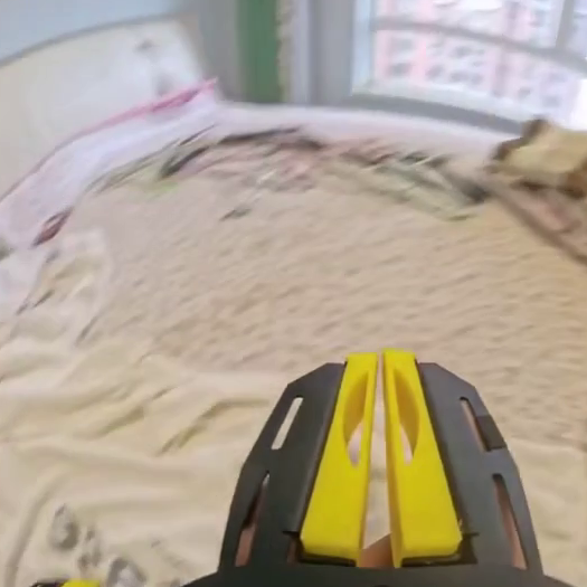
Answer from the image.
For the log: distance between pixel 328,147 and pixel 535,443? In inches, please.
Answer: Around 36.0 in, point to point.
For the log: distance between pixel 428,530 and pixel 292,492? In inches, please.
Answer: Around 1.3 in, point to point.
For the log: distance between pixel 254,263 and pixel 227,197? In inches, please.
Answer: Around 11.9 in, point to point.
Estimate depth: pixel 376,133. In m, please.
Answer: It's roughly 1.027 m from the lens.
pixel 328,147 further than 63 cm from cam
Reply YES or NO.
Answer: YES
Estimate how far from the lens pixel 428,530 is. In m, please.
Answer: Approximately 0.047 m.
